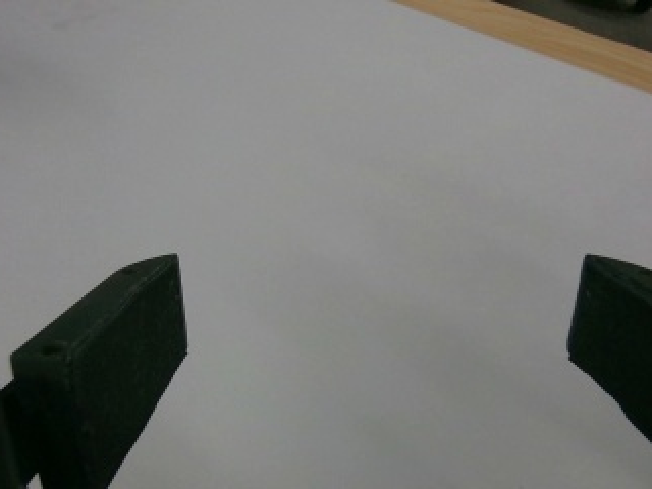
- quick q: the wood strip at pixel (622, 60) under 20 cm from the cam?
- No.
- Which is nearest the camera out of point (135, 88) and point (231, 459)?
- Point (231, 459).
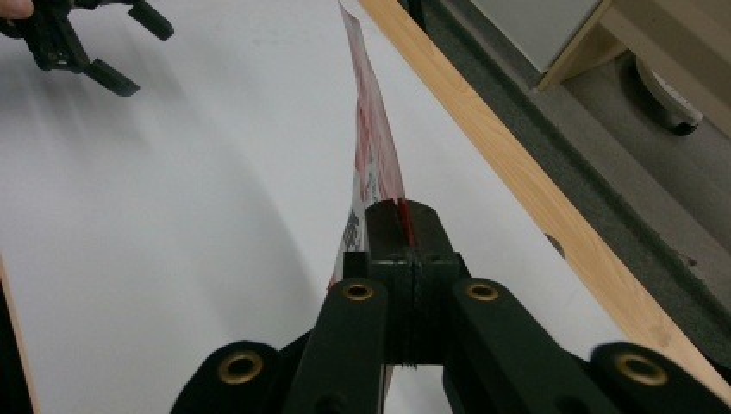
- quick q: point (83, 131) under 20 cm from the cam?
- No.
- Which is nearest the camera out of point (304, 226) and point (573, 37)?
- Point (304, 226).
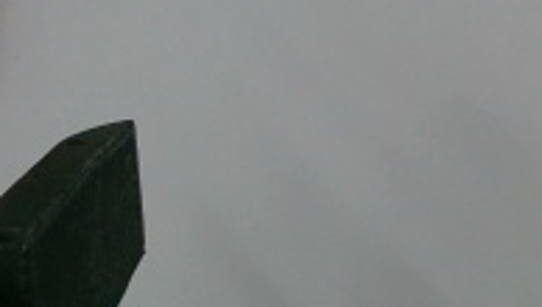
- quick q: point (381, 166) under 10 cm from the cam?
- No.
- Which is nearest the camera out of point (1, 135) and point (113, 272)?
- Point (113, 272).
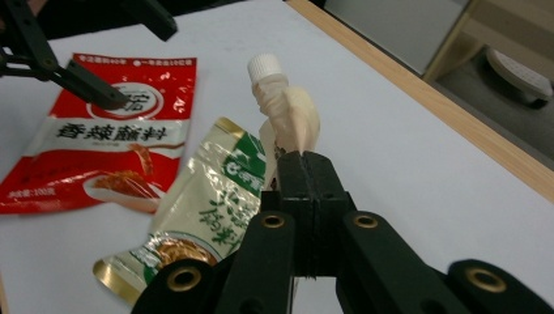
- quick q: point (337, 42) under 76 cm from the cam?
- Yes.
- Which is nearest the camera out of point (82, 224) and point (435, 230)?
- Point (82, 224).
